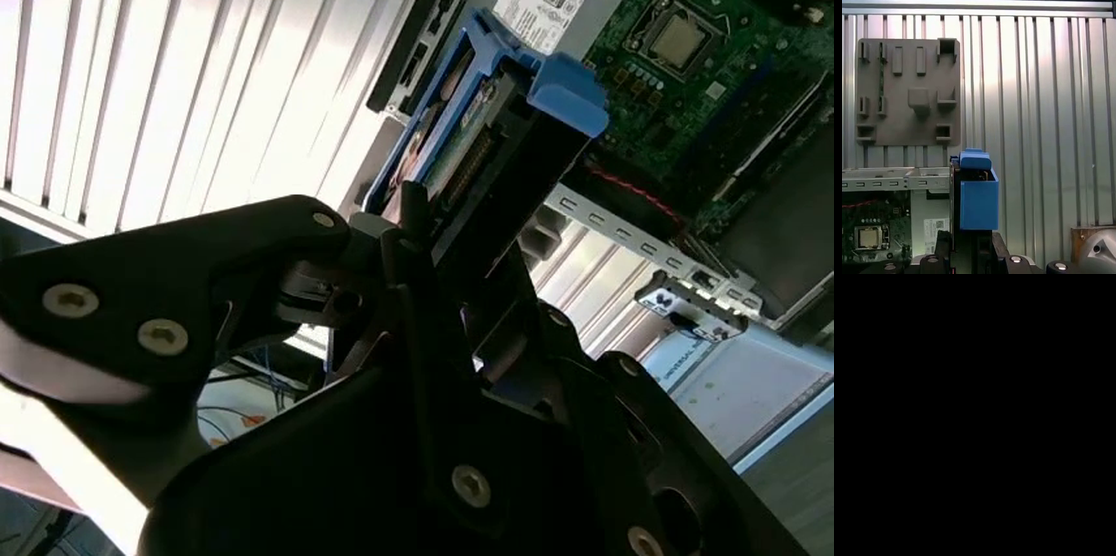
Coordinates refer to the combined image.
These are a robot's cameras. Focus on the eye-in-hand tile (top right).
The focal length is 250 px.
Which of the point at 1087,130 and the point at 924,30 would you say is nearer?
the point at 924,30

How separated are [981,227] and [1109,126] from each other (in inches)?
20.58

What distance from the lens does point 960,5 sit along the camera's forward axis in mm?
523

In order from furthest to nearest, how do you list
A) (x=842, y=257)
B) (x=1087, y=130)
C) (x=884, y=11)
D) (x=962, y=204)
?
(x=1087, y=130) → (x=884, y=11) → (x=842, y=257) → (x=962, y=204)

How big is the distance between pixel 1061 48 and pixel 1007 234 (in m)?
0.41

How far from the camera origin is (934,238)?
1.111 feet

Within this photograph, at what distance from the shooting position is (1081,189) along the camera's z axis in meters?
0.55

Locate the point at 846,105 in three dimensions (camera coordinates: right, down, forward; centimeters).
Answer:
(-26.5, -6.4, 47.4)

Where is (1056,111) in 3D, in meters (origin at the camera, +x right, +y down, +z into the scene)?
(0.164, -0.055, 0.546)

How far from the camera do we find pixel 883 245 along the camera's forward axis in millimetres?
455

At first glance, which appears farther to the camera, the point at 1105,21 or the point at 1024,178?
the point at 1105,21

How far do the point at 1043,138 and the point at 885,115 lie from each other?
12.91 inches

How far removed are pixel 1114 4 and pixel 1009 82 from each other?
11.73 inches

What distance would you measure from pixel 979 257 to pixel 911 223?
0.775ft

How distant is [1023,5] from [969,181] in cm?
52.9

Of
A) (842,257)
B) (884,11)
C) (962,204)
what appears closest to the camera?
(962,204)

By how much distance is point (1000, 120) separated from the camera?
52.5cm

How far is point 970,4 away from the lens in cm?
52.6

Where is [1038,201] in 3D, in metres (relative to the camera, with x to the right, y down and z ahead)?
(0.124, 0.134, 0.530)

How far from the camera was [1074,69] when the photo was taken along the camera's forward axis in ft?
1.83

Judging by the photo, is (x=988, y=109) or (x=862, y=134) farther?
(x=988, y=109)

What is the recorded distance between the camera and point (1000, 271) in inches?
4.45

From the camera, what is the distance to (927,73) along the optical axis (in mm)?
495
